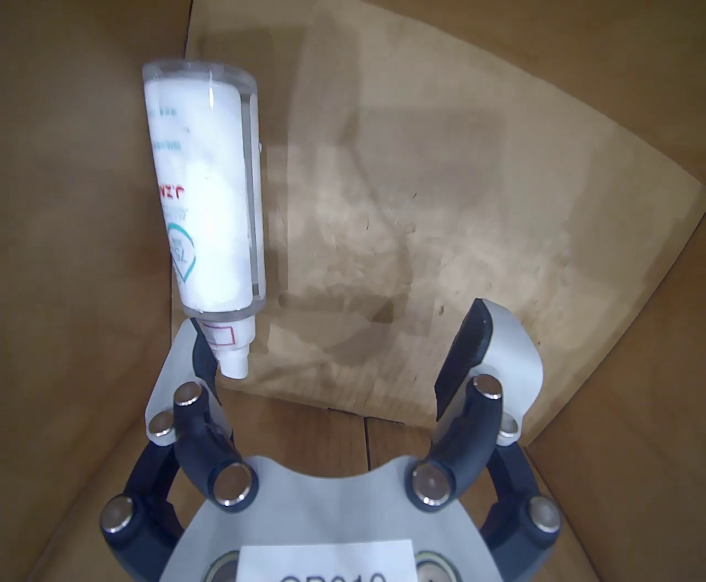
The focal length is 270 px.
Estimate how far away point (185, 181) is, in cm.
9.3
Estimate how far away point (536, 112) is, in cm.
11.6
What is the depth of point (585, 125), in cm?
11.7
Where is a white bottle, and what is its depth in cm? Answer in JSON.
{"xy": [202, 108], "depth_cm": 8.5}
